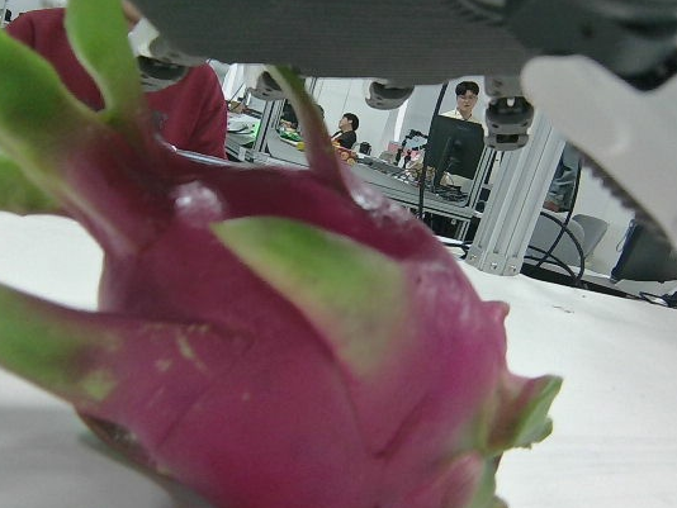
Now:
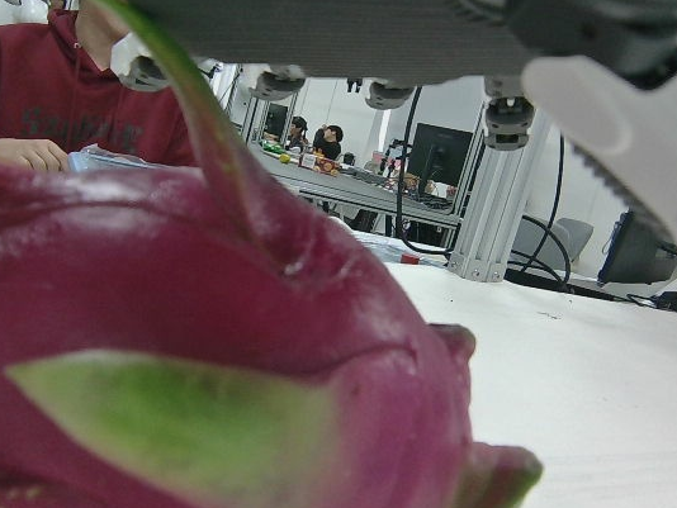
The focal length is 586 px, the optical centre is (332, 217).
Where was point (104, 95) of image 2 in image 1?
hidden
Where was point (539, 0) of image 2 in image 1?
on the gripper
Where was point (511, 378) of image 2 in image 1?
[526, 365]
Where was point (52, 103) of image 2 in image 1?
[82, 87]
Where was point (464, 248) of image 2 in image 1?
[483, 241]
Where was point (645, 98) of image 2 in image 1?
moved
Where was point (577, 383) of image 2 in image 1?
[588, 372]
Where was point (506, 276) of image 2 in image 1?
[522, 270]
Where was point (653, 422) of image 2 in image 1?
[658, 411]
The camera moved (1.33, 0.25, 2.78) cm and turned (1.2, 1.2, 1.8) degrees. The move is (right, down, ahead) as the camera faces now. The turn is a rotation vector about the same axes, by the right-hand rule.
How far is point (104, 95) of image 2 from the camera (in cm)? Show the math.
Same point in image 1: hidden, so can't triangulate
Depth: about 127.9 cm
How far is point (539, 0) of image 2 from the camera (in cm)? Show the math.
Same point in image 1: it moves with the camera, so can't triangulate
Depth: about 7.4 cm
